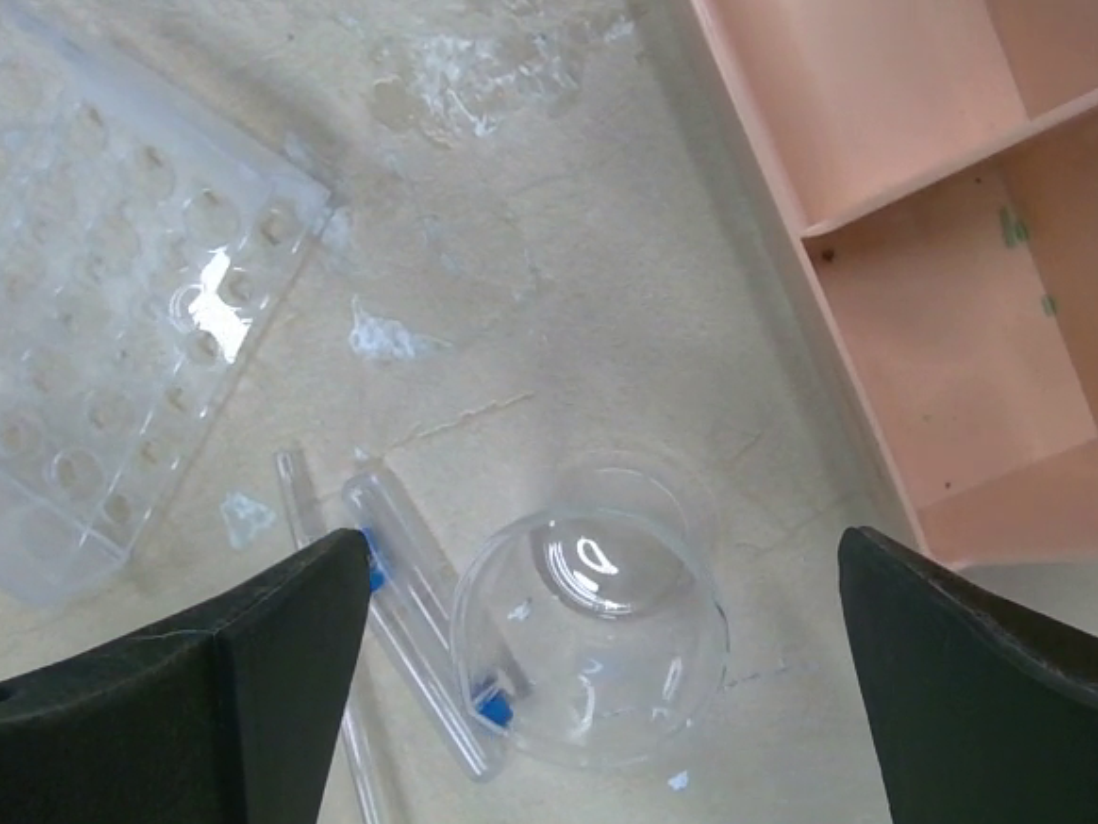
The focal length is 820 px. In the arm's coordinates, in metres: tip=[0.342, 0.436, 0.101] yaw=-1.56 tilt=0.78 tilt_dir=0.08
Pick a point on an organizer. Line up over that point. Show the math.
Organizer: at (116, 227)
Spot straight below the gripper: (625, 477)
Gap right in the picture ≈ -0.145 m
Gap up in the picture ≈ 0.072 m
Picture right, in the arm's axes = (cos(yaw), sin(yaw)) = (cos(-1.56), sin(-1.56)) = (0.011, -1.000)
Picture up, in the arm's axes = (-sin(yaw), cos(yaw)) = (1.000, 0.011)
Move = gap right * picture right + gap up * picture up = -0.145 * (0.011, -1.000) + 0.072 * (1.000, 0.011) = (0.070, 0.146) m
Target = tip + move = (0.342, 0.436) + (0.070, 0.146) = (0.412, 0.582) m
Length of the move = sqrt(0.070^2 + 0.146^2) = 0.162 m
Already lined up (within 0.02 m)? 0.162 >= 0.02, so no
